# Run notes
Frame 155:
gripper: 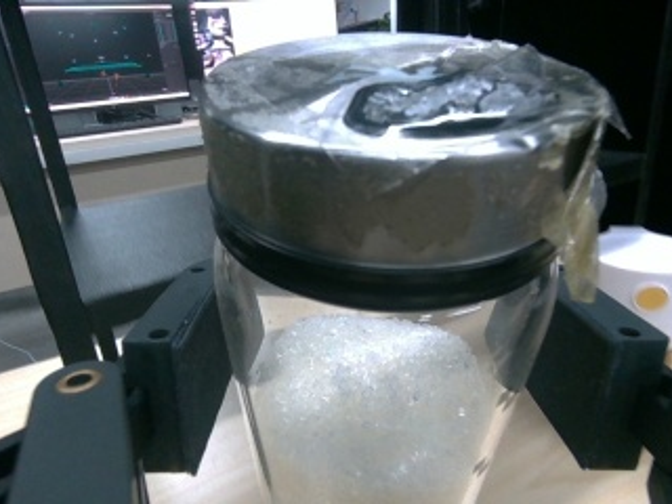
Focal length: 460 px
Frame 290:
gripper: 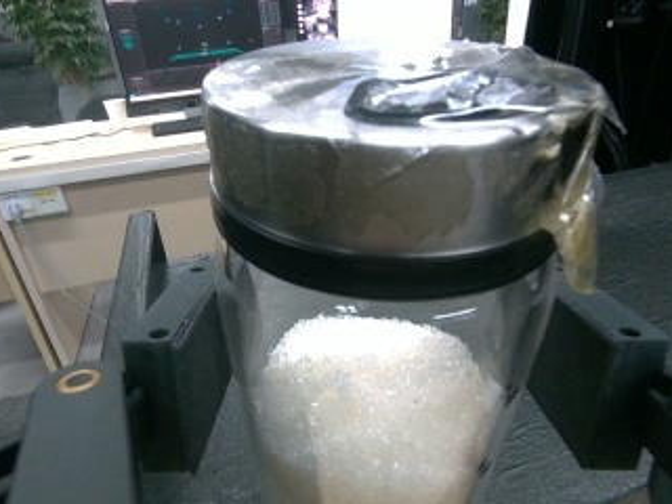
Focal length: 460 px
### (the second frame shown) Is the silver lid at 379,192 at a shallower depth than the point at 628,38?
Yes

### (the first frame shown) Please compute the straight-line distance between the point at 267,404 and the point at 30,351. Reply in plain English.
Taking depth into account, the point at 267,404 and the point at 30,351 are 1.825 m apart.

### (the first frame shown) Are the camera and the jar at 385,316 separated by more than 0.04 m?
Yes

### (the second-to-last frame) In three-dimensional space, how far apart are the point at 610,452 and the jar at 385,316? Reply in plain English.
The distance of the point at 610,452 from the jar at 385,316 is about 0.050 m.

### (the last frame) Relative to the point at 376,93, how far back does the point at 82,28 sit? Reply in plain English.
From the viewpoint, the point at 82,28 is farther than the point at 376,93 by approximately 2.868 m.

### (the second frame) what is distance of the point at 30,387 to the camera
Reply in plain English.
The camera's distance to the point at 30,387 comes out to 1.432 m.

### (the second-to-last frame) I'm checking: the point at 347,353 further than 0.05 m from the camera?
Yes

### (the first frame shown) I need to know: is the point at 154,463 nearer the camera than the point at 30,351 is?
Yes

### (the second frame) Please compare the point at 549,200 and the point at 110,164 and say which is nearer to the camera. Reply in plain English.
From the camera's viewpoint, the closer of the point at 549,200 and the point at 110,164 is the point at 549,200.

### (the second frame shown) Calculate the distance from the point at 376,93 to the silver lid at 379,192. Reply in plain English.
The vector from the point at 376,93 to the silver lid at 379,192 has a length of 0.017 m.

